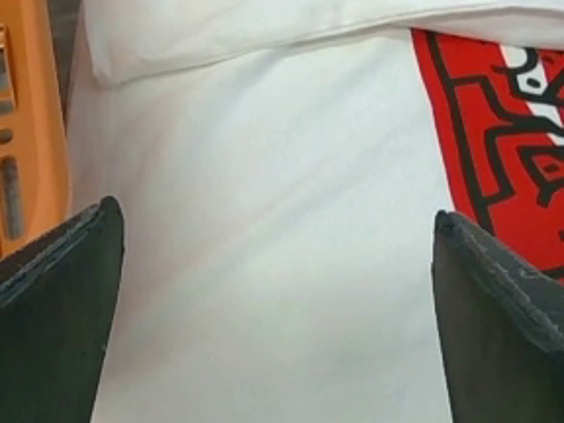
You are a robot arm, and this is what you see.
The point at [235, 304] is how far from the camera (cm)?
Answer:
39.8 centimeters
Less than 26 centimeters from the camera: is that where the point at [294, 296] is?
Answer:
nope
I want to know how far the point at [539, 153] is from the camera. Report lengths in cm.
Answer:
44.7 centimeters
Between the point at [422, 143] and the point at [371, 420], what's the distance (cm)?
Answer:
16.2 centimeters
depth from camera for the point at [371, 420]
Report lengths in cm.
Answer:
37.3 centimeters
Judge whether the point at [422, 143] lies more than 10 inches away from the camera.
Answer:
yep
